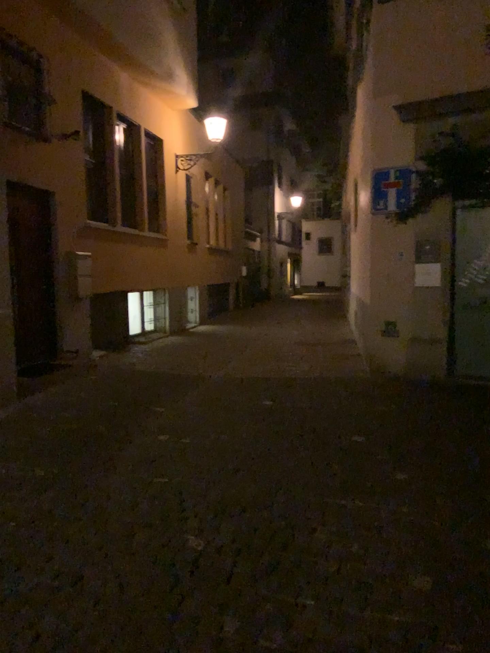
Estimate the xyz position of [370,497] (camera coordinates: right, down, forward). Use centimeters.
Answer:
(80, 113, 345)

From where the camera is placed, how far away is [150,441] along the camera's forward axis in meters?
4.60

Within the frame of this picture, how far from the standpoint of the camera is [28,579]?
8.60 ft

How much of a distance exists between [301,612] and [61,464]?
91.7 inches

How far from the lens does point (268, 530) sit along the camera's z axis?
3.08 meters

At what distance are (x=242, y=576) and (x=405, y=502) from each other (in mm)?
1239

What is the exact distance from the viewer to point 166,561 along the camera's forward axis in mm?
2803

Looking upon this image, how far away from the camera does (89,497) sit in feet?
11.6

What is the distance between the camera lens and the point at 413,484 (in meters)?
3.61

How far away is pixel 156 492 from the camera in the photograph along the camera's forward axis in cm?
359

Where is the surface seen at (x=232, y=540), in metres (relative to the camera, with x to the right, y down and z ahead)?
(-0.06, 1.22, 2.98)

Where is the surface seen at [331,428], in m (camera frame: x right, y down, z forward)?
(0.78, 0.96, 4.78)

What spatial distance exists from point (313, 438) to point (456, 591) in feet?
6.90

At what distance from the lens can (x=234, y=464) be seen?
13.3 feet

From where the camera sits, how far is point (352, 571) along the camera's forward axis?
8.81ft
